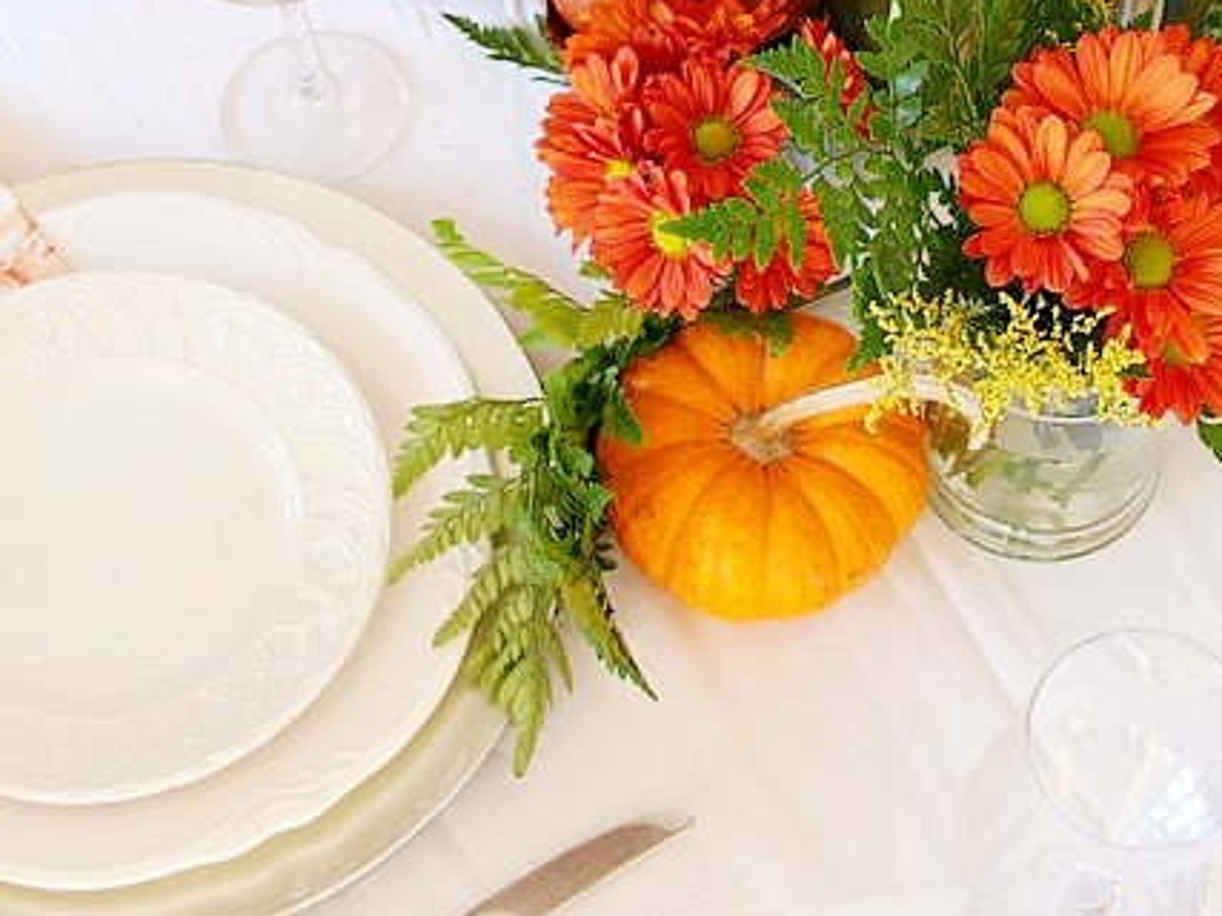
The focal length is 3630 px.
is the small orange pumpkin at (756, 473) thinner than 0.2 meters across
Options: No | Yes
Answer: Yes
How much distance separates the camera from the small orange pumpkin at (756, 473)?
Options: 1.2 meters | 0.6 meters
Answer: 1.2 meters
